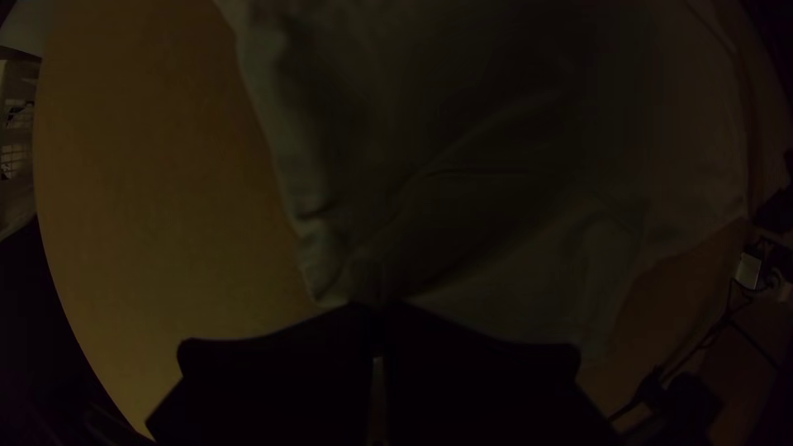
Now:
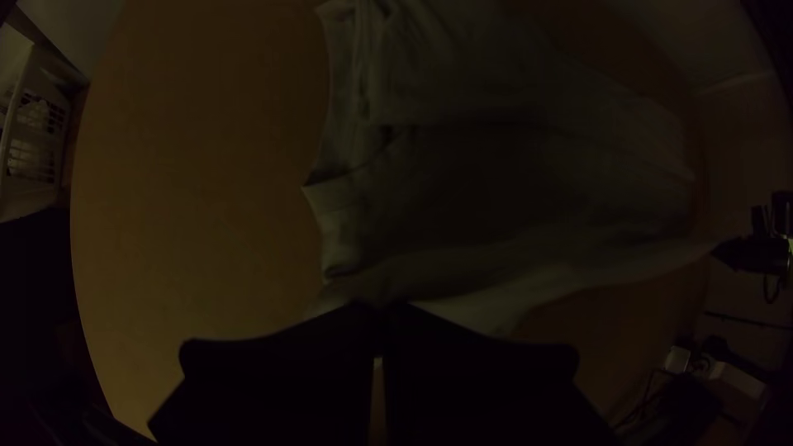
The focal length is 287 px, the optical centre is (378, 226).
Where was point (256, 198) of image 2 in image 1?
[169, 44]
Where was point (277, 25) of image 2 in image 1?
out of view
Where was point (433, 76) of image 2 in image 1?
out of view
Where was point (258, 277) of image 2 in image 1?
[170, 133]
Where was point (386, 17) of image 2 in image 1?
out of view
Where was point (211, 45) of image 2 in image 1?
out of view
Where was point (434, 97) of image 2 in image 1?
out of view
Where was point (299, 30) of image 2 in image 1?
out of view
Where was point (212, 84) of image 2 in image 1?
out of view
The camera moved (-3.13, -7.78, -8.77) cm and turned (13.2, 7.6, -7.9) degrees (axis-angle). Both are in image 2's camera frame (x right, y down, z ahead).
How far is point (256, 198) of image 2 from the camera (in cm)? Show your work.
Same point in image 1: (169, 44)
Lens distortion: too large to triangulate
Depth ≈ 20.2 cm
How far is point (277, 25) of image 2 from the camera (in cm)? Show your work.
Same point in image 1: out of view, so can't triangulate
Depth ≈ 20.6 cm
